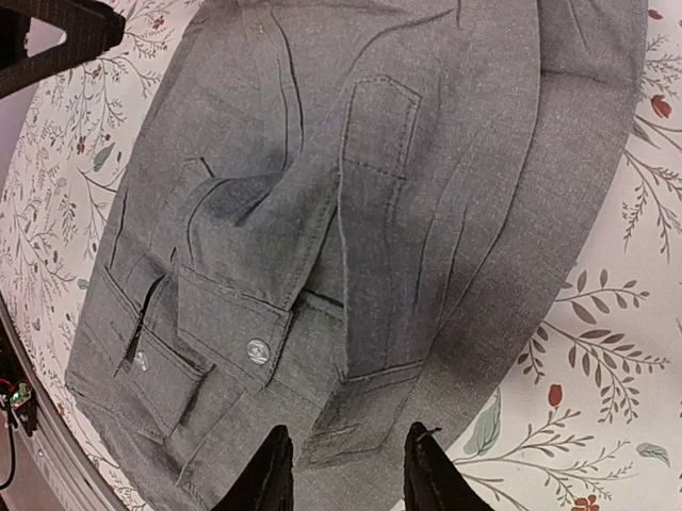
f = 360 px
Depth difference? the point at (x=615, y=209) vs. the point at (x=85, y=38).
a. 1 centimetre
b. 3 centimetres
b
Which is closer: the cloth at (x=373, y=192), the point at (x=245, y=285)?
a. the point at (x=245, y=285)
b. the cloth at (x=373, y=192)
b
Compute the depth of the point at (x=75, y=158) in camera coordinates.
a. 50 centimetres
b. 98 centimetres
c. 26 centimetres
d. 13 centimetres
c
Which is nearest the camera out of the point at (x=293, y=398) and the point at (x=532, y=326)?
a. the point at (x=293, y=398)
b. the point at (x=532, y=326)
b
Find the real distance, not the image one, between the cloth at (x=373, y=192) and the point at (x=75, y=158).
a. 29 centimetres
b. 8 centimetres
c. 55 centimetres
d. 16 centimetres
a
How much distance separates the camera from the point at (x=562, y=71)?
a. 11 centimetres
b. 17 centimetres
a
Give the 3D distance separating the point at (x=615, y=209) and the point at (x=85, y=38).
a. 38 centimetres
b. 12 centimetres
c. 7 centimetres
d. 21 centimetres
d
